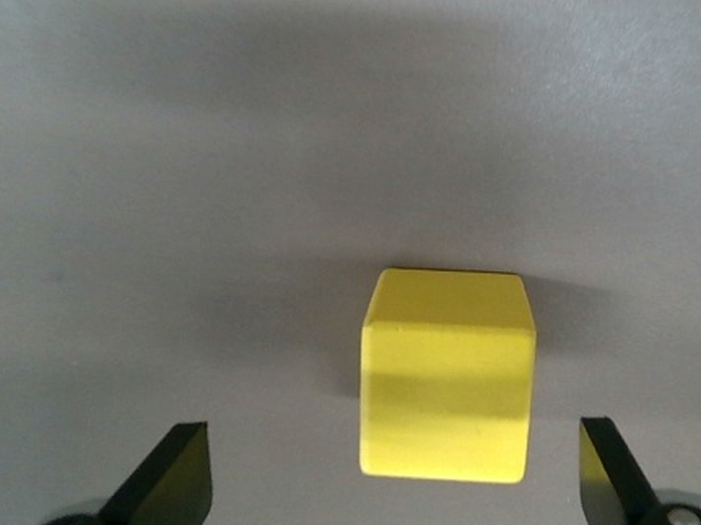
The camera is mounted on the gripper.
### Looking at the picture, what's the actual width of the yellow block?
0.049 m

